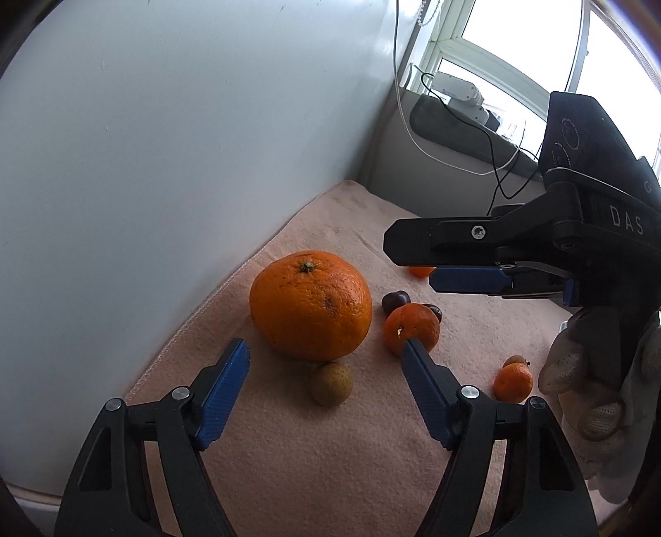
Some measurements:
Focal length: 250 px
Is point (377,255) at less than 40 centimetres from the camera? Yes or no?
Yes
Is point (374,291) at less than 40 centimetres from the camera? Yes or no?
Yes
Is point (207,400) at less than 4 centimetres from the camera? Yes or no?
No
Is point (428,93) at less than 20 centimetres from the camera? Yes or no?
No
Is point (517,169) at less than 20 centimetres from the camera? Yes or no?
No
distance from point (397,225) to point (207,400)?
9.6 centimetres
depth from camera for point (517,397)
14.5 centimetres
